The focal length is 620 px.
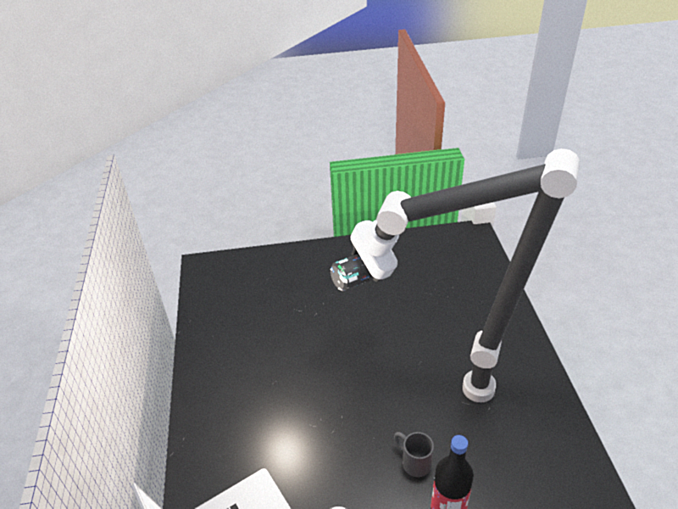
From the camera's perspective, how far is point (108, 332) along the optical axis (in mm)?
1541

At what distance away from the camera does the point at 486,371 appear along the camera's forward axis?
5.054 feet

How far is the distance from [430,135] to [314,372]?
1.233 m

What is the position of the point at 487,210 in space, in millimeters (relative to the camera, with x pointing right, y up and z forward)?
(499, 147, 2098)

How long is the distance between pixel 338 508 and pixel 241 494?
26.8 cm

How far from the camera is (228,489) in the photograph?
1.437m

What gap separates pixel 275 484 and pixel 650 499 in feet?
5.212

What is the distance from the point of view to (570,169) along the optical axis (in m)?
1.106

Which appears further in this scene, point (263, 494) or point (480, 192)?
point (263, 494)

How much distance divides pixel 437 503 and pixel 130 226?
1182 millimetres

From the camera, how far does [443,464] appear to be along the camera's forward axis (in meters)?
1.240

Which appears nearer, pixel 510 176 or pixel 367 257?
pixel 510 176

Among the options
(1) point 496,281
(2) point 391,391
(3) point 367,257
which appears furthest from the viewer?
(1) point 496,281

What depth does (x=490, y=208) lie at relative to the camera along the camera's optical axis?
2.092 metres

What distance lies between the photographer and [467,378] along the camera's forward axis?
1.614 metres

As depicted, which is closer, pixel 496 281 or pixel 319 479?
pixel 319 479

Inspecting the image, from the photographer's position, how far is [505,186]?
3.822 feet

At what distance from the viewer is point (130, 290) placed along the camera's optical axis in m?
1.804

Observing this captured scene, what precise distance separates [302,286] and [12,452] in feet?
4.998

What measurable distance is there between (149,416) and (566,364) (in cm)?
181.2

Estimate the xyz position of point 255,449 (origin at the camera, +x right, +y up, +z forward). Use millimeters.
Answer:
(-204, -475, 1525)

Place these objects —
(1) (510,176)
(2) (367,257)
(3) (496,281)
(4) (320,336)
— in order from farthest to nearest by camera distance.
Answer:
(3) (496,281)
(4) (320,336)
(2) (367,257)
(1) (510,176)

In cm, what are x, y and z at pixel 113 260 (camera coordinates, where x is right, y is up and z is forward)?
(-60.0, -1.7, 166.0)
